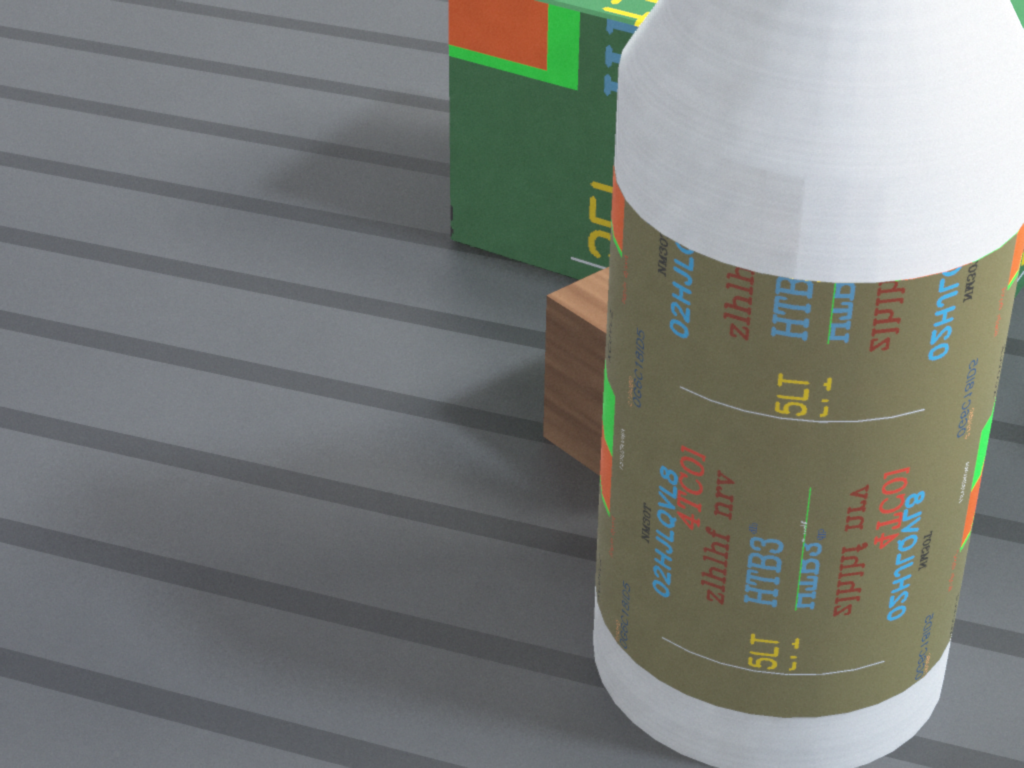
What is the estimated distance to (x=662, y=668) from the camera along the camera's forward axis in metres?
0.357

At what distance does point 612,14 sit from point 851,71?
17.0 centimetres

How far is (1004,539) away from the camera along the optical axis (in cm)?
41.6

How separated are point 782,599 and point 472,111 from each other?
189 millimetres

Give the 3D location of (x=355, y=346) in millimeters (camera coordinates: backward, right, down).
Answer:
(-472, -37, -9)

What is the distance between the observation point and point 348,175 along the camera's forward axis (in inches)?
21.21

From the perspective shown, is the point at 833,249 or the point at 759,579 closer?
the point at 833,249

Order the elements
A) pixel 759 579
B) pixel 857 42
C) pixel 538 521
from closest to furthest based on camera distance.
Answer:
pixel 857 42
pixel 759 579
pixel 538 521

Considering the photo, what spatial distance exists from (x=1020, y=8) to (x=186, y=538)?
22.2 centimetres

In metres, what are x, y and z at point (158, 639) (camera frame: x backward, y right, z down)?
(-0.389, -0.069, 0.050)

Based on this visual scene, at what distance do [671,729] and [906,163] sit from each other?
123 mm

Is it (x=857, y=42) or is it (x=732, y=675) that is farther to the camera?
(x=732, y=675)

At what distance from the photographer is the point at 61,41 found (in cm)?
60.4

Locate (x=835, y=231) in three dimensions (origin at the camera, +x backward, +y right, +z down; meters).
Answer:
(-0.295, 0.048, -0.022)

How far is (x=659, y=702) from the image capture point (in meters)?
0.363

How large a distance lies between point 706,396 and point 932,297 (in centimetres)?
3.9

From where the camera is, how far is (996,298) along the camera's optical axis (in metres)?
0.316

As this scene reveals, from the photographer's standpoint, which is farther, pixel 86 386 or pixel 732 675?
pixel 86 386

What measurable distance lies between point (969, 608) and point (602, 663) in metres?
0.077

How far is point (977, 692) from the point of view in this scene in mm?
379

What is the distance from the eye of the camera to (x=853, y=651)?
1.131ft

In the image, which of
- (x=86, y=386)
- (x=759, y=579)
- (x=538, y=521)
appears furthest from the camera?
(x=86, y=386)

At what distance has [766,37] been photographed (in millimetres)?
291
